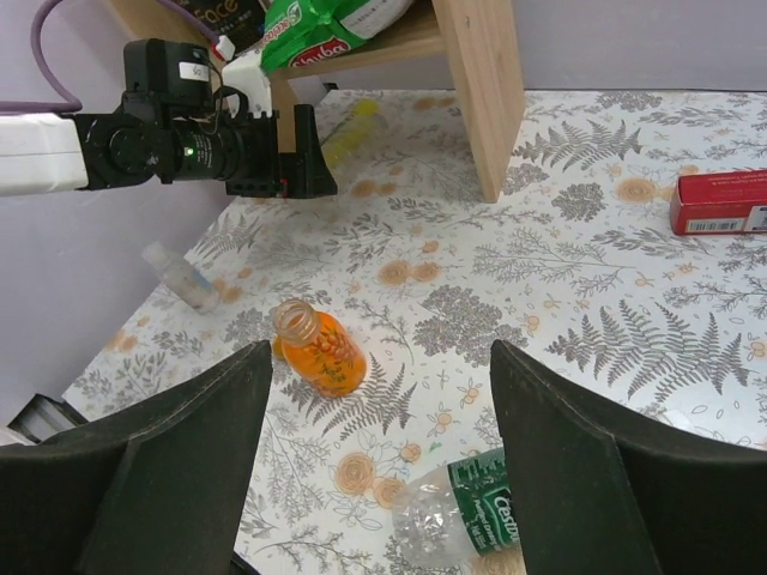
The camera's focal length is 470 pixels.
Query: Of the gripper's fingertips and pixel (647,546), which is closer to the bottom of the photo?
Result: Pixel (647,546).
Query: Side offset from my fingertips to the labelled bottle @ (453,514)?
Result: 5.5 centimeters to the right.
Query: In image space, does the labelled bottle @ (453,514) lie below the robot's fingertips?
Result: Yes.
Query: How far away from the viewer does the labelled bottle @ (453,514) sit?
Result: About 36.1 centimeters.
